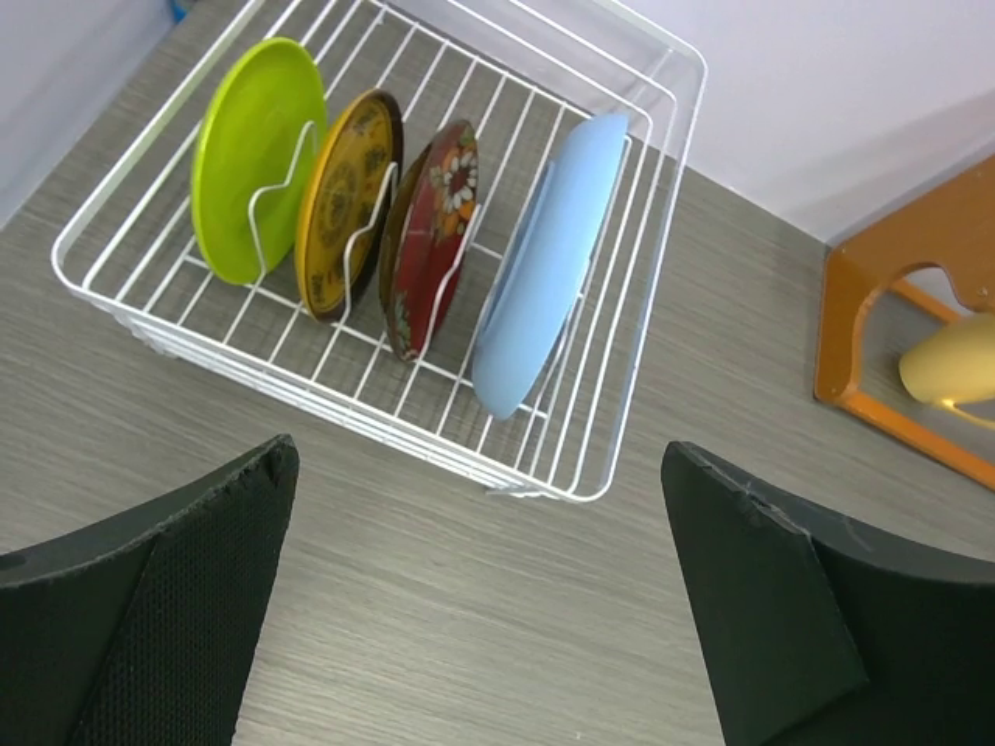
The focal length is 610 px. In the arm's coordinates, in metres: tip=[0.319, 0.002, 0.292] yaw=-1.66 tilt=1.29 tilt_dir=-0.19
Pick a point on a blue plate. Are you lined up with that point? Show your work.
Blue plate: pixel (534, 296)
Spot straight below the gripper: (346, 562)
Error right in the picture: about 0.058 m
Error up in the picture: about 0.108 m
Picture right, in the arm's axes = (cos(yaw), sin(yaw)) = (cos(-1.66), sin(-1.66)) = (-0.089, -0.996)
Picture up, in the arm's axes = (-sin(yaw), cos(yaw)) = (0.996, -0.089)
Move = error right * picture right + error up * picture up = 0.058 * (-0.089, -0.996) + 0.108 * (0.996, -0.089) = (0.102, -0.067) m
Target = tip + move = (0.319, 0.002) + (0.102, -0.067) = (0.421, -0.065) m
Length of the move = sqrt(0.102^2 + (-0.067)^2) = 0.122 m
Lined up (within 0.02 m)? 0.122 >= 0.02, so no
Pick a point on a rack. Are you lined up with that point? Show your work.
Rack: pixel (126, 255)
Spot straight below the gripper: (346, 562)
Error right in the picture: about -0.161 m
Error up in the picture: about 0.190 m
Picture right, in the arm's axes = (cos(yaw), sin(yaw)) = (cos(-1.66), sin(-1.66)) = (-0.089, -0.996)
Picture up, in the arm's axes = (-sin(yaw), cos(yaw)) = (0.996, -0.089)
Move = error right * picture right + error up * picture up = -0.161 * (-0.089, -0.996) + 0.190 * (0.996, -0.089) = (0.204, 0.143) m
Target = tip + move = (0.319, 0.002) + (0.204, 0.143) = (0.523, 0.145) m
Length of the move = sqrt(0.204^2 + 0.143^2) = 0.249 m
Lined up (within 0.02 m)? 0.249 >= 0.02, so no
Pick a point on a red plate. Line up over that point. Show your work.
Red plate: pixel (443, 156)
Spot straight below the gripper: (346, 562)
Error right in the picture: about 0.022 m
Error up in the picture: about 0.220 m
Picture right, in the arm's axes = (cos(yaw), sin(yaw)) = (cos(-1.66), sin(-1.66)) = (-0.089, -0.996)
Picture up, in the arm's axes = (-sin(yaw), cos(yaw)) = (0.996, -0.089)
Move = error right * picture right + error up * picture up = 0.022 * (-0.089, -0.996) + 0.220 * (0.996, -0.089) = (0.217, -0.041) m
Target = tip + move = (0.319, 0.002) + (0.217, -0.041) = (0.536, -0.039) m
Length of the move = sqrt(0.217^2 + (-0.041)^2) = 0.221 m
Lined up already (within 0.02 m)? 0.221 >= 0.02, so no
